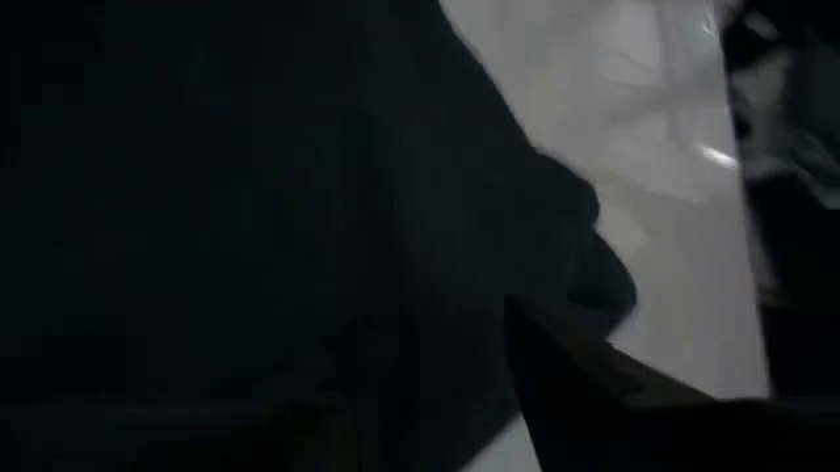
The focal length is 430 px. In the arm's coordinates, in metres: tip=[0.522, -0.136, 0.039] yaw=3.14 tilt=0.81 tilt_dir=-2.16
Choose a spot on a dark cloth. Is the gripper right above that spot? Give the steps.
Dark cloth: at (286, 203)
Where the gripper would land: (421, 322)
Error right in the image ≈ -0.041 m
Error up in the image ≈ 0.033 m
Image right, in the arm's axes = (cos(yaw), sin(yaw)) = (cos(3.14), sin(3.14)) = (-1.000, 0.002)
Image up, in the arm's axes = (-sin(yaw), cos(yaw)) = (-0.002, -1.000)
Move = error right · image right + error up · image up = -0.041 · (-1.000, 0.002) + 0.033 · (-0.002, -1.000) = (0.041, -0.033) m
Target = tip + move = (0.522, -0.136) + (0.041, -0.033) = (0.563, -0.169) m
Length of the move = √(0.041² + (-0.033)²) = 0.053 m
Lined up (within 0.02 m)? 0.053 ≥ 0.02, so no
